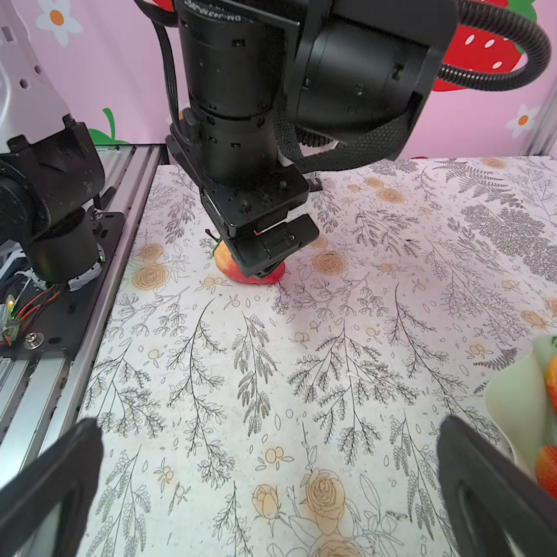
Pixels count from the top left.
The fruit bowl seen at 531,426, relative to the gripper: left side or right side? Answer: right
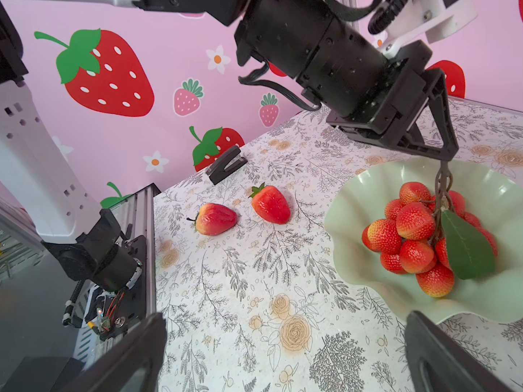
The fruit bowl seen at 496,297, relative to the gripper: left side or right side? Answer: right
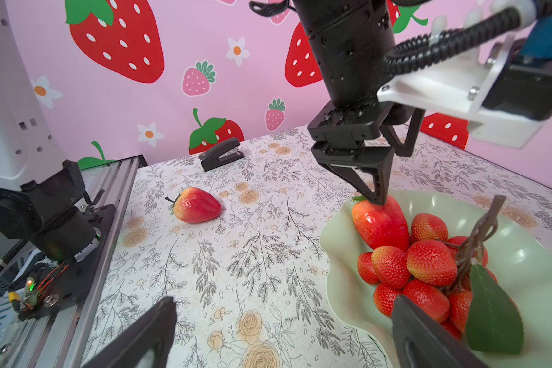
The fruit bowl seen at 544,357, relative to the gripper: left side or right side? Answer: right
